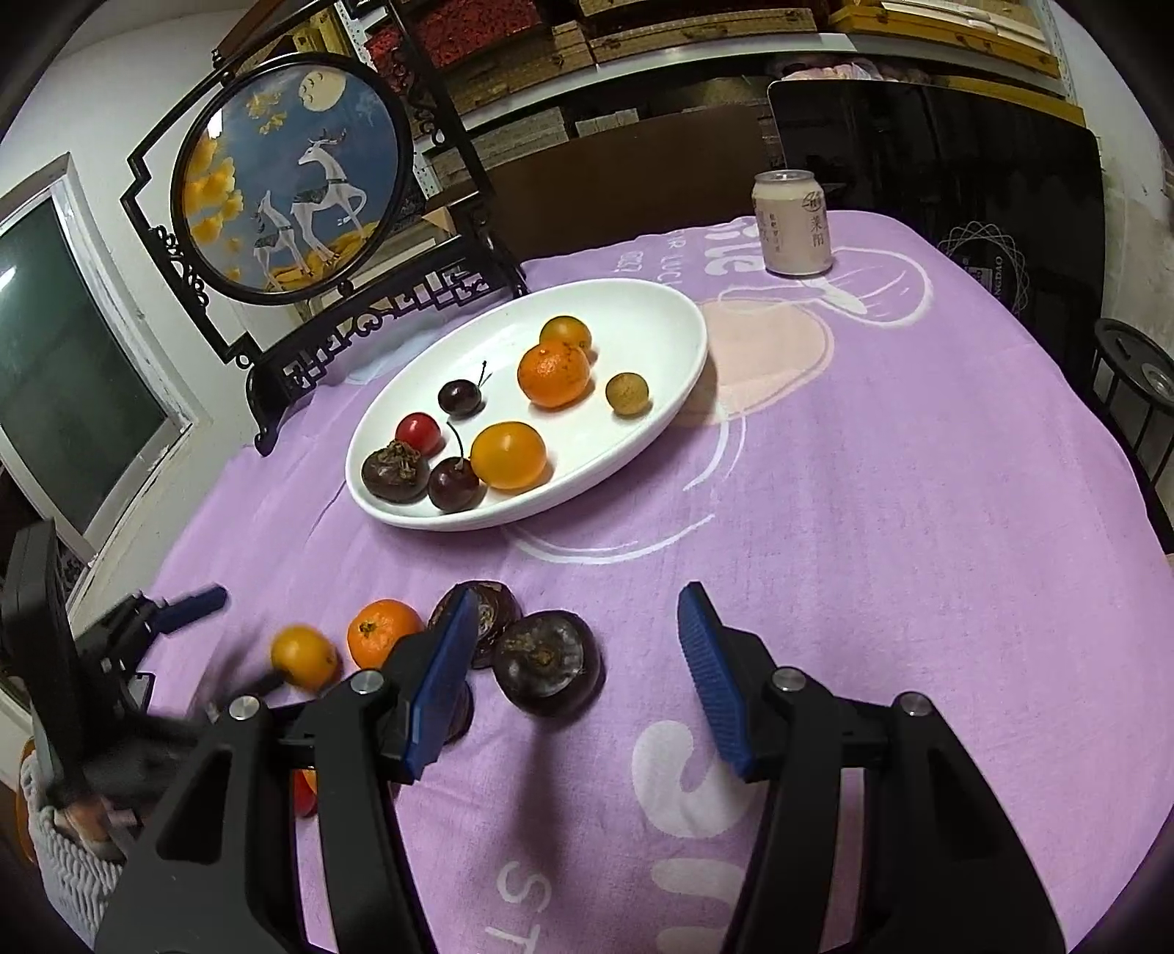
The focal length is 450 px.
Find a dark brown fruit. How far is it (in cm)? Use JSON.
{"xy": [548, 664], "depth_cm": 15.3}
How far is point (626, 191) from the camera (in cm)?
92.5
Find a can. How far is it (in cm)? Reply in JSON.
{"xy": [789, 197], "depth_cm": 28.2}
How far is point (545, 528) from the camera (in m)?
0.225
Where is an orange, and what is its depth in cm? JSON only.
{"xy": [556, 369], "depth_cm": 26.8}
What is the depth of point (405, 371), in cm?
35.8
